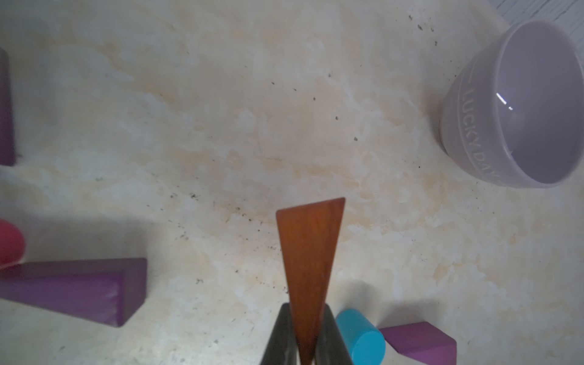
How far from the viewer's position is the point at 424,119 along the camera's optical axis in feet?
0.630

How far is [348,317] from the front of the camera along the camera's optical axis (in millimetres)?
158

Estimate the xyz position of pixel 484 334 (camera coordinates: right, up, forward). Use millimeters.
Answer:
(195, -139, 214)

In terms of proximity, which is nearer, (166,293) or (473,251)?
(166,293)

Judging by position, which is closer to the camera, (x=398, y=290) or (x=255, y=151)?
(x=255, y=151)

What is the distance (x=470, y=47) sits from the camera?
212mm

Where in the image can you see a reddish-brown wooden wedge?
(311, 253)

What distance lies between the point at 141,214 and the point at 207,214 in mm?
37

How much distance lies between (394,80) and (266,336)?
22.1 centimetres

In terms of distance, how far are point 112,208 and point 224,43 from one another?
0.121m

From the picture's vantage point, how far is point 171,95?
0.129m

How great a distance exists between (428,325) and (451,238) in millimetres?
80

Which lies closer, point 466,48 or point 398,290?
point 398,290

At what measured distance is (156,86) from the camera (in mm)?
127

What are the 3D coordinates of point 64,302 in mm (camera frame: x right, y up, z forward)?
(-109, -47, 94)

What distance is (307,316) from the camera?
6.9 cm

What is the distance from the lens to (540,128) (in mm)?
167

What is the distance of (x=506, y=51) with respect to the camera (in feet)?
0.504
